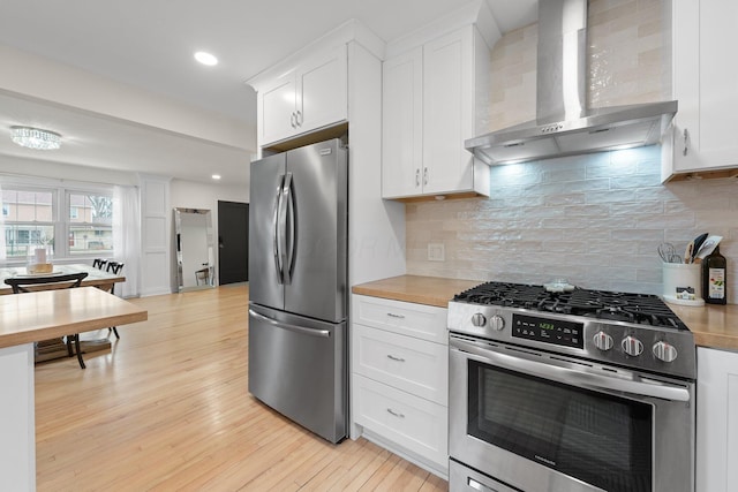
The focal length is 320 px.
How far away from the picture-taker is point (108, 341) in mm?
3604

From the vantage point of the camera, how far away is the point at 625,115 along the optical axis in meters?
1.18

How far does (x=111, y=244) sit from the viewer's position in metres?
6.26

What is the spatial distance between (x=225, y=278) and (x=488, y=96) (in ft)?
24.7

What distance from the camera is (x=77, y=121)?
340cm

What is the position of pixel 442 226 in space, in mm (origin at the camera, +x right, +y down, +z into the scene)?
(515, -138, 2219)

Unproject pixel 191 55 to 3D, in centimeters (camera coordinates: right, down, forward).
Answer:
(-121, -131, 217)

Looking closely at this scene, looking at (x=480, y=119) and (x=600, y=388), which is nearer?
(x=600, y=388)

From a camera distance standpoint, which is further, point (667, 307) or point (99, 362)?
point (99, 362)

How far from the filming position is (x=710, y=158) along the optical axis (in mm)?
1200

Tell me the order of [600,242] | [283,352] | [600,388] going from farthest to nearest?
[283,352] → [600,242] → [600,388]

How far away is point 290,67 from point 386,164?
984 mm

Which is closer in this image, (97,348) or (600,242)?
(600,242)

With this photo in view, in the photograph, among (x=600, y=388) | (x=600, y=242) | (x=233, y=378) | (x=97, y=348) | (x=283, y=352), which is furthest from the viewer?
(x=97, y=348)

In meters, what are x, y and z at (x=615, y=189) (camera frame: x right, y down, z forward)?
(1.26, -0.29, 1.62)

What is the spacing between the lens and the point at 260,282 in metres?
2.25

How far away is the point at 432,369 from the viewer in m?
1.59

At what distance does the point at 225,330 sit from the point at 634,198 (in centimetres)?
439

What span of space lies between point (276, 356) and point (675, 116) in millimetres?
2426

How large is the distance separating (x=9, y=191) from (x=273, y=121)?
5760 mm

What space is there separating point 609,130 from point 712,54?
0.38 m

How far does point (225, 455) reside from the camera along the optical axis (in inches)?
71.2

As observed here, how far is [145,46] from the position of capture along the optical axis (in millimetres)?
2068
